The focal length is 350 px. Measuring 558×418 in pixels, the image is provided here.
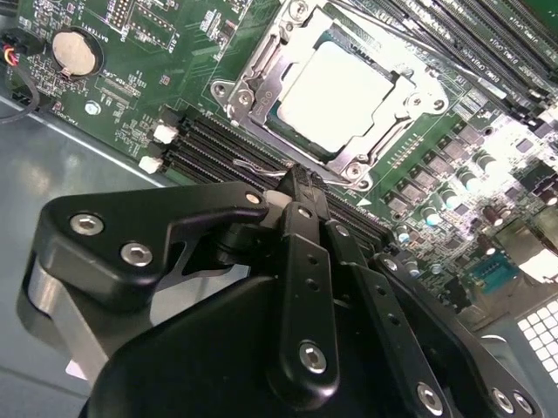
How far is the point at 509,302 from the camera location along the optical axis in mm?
210

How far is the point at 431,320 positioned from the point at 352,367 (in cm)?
3.8

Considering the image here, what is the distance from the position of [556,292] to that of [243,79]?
0.204 metres

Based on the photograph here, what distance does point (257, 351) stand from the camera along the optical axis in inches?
2.63

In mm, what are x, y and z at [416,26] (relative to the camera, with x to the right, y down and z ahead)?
(61, -80, 152)

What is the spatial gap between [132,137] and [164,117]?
0.037 metres

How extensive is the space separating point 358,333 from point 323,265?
0.019m

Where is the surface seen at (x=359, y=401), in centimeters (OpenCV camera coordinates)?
(1.6, 3.7, 6.6)

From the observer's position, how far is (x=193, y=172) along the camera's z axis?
19.7cm

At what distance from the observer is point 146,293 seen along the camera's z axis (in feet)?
0.226

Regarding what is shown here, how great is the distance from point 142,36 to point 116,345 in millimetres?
149

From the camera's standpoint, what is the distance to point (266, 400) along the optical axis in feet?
0.192

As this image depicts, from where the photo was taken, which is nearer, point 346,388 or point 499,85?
point 346,388

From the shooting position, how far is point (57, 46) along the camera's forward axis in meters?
0.160

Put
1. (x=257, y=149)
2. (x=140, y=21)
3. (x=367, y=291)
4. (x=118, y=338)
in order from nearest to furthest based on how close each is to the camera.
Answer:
(x=118, y=338), (x=367, y=291), (x=140, y=21), (x=257, y=149)

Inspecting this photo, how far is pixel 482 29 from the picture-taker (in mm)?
150

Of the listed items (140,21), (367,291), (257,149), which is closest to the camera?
(367,291)

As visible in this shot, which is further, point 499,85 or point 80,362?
point 499,85

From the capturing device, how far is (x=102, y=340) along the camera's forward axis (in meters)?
0.062

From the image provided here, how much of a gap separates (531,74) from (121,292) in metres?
0.191

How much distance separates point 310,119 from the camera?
171 millimetres

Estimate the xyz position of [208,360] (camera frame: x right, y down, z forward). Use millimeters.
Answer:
(-12, 27, 60)

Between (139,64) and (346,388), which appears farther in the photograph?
(139,64)
